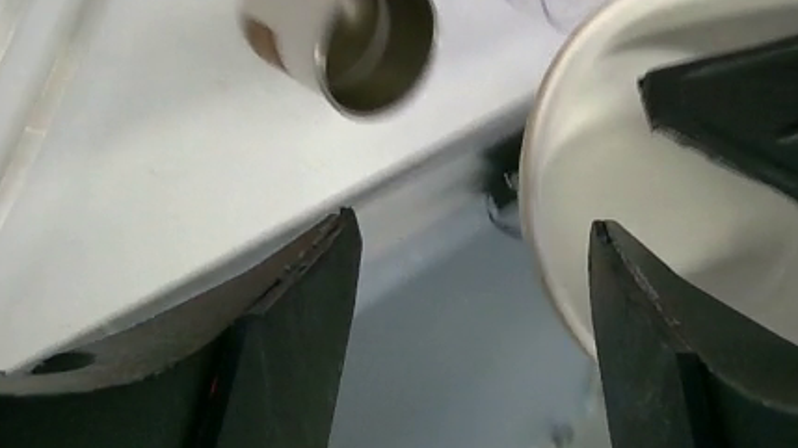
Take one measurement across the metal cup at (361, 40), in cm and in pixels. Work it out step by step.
Physical size ≈ 10.2 cm
Endpoints: (245, 9), (430, 59)
Size in the image = √((430 - 245)² + (59 - 9)²) = 192 px
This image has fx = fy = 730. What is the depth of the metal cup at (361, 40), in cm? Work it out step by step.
Distance from the camera = focal length · physical size / size in the image = 730 · 10.2 / 192 = 38.8 cm
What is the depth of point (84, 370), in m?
0.069
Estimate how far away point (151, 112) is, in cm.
37.9
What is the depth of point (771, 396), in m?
0.060
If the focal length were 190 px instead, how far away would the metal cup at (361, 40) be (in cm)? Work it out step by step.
Distance from the camera = focal length · physical size / size in the image = 190 · 10.2 / 192 = 10.1 cm
